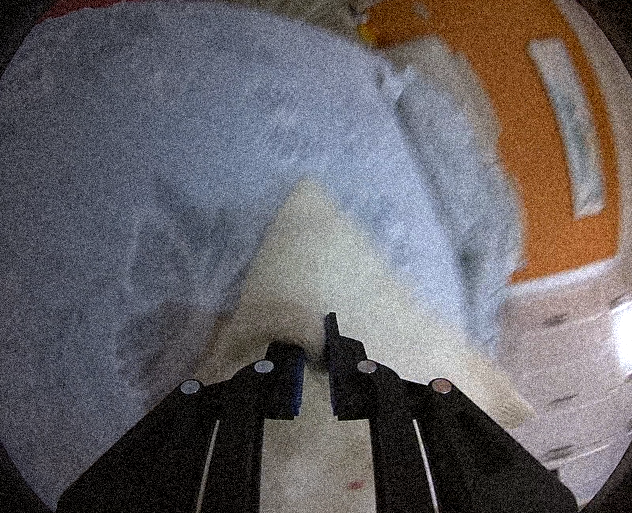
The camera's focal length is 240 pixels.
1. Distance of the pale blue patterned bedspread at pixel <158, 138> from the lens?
About 13.2 centimeters from the camera.
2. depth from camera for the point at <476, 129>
105.5 centimeters, roughly.
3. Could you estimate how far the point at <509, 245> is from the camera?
It's roughly 122.0 centimeters from the lens.
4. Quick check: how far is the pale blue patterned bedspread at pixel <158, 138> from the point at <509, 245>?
Roughly 175.7 centimeters in a straight line.
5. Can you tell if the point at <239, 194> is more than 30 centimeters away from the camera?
No.
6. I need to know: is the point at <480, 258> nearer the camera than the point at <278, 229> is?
No.
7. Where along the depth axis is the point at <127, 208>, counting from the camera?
11.3 centimeters, roughly.
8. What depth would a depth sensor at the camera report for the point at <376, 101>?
Approximately 53.5 centimeters.
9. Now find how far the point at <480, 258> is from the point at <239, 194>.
Around 91.0 centimeters.
